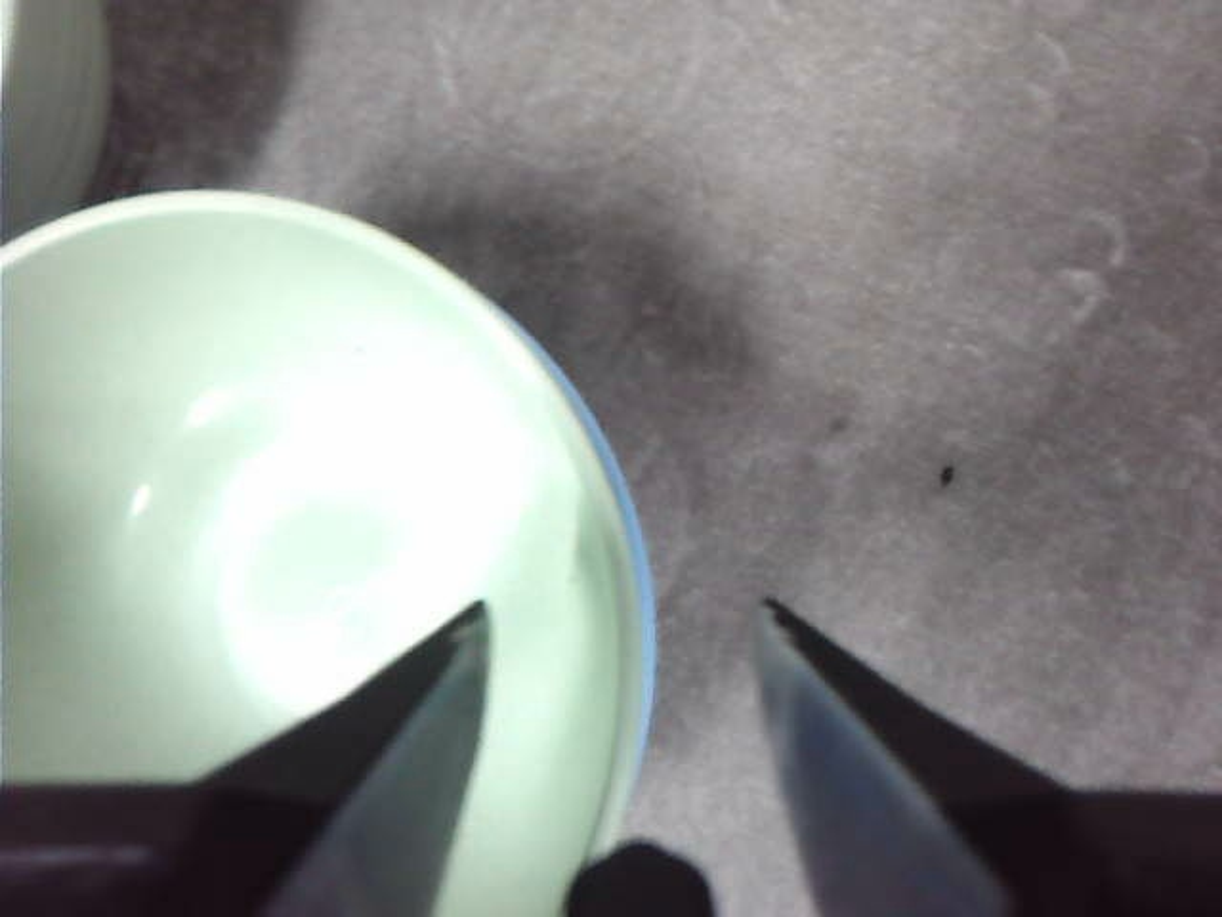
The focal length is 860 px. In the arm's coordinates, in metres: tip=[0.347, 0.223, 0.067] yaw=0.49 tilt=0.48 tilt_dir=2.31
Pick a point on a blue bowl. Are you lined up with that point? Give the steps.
Blue bowl: at (642, 606)
Where the gripper would land: (625, 621)
Offset right in the picture ≈ 0.002 m
Offset up in the picture ≈ 0.002 m
Picture right, in the arm's axes = (cos(yaw), sin(yaw)) = (cos(0.49), sin(0.49)) = (0.882, 0.471)
Picture up, in the arm's axes = (-sin(yaw), cos(yaw)) = (-0.471, 0.882)
Move = offset right * picture right + offset up * picture up = 0.002 * (0.882, 0.471) + 0.002 * (-0.471, 0.882) = (0.001, 0.003) m
New position = tip + move = (0.347, 0.223) + (0.001, 0.003) = (0.348, 0.226) m
Length of the move = sqrt(0.001^2 + 0.003^2) = 0.003 m
Lined up (within 0.02 m)? 0.003 < 0.02, so yes
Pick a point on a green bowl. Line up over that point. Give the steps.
Green bowl: at (287, 554)
Where the gripper would land: (625, 621)
Offset right in the picture ≈ -0.080 m
Offset up in the picture ≈ 0.009 m
Picture right, in the arm's axes = (cos(yaw), sin(yaw)) = (cos(0.49), sin(0.49)) = (0.882, 0.471)
Picture up, in the arm's axes = (-sin(yaw), cos(yaw)) = (-0.471, 0.882)
Move = offset right * picture right + offset up * picture up = -0.080 * (0.882, 0.471) + 0.009 * (-0.471, 0.882) = (-0.075, -0.030) m
New position = tip + move = (0.347, 0.223) + (-0.075, -0.030) = (0.272, 0.193) m
Length of the move = sqrt((-0.075)^2 + (-0.030)^2) = 0.081 m
Lined up already (within 0.02 m)? 0.081 >= 0.02, so no
